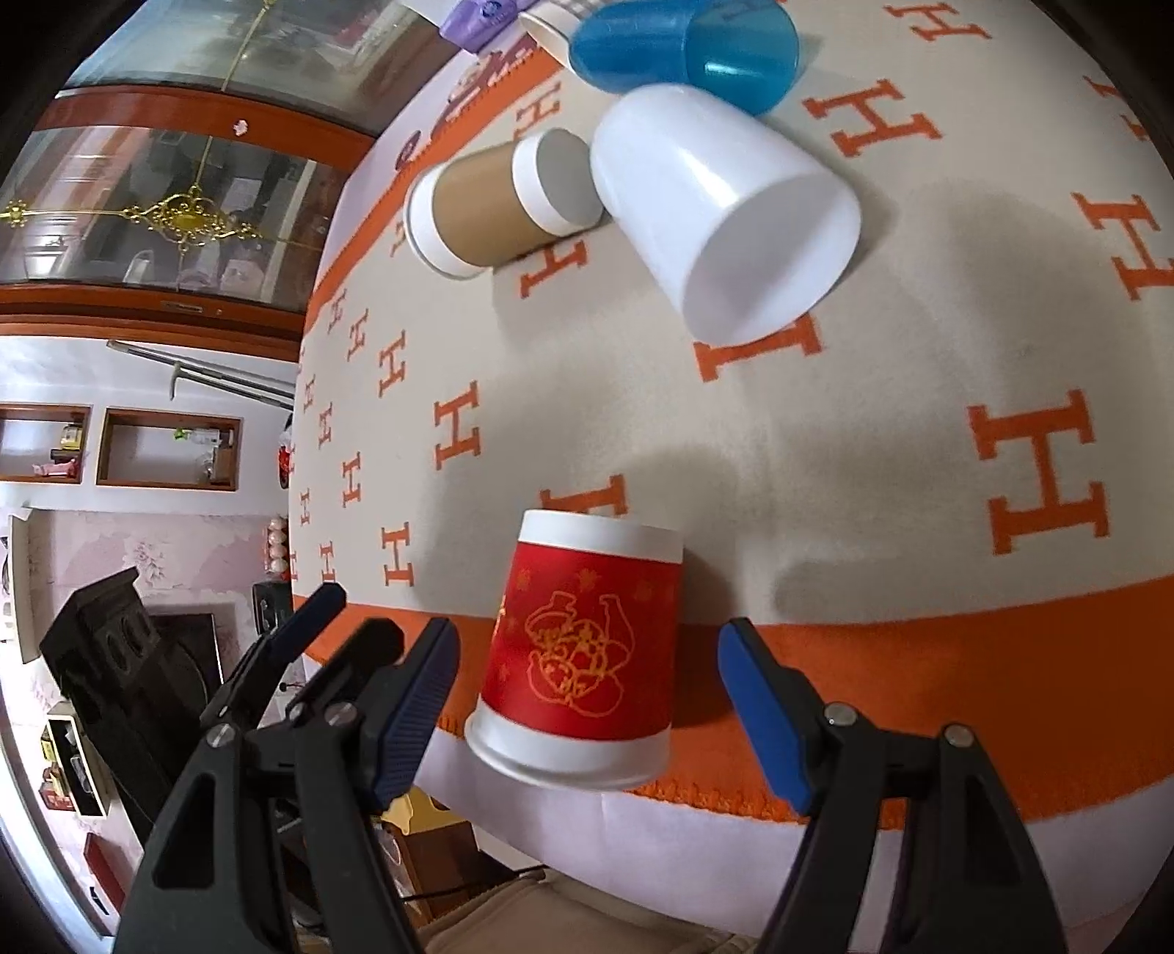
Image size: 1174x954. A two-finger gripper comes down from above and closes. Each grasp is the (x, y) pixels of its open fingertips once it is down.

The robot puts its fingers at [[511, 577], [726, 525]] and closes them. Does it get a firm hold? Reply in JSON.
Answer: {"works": true}

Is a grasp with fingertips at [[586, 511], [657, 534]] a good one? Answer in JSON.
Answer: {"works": false, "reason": "too_narrow"}

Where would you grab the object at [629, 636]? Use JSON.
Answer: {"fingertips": [[507, 566], [735, 631]]}

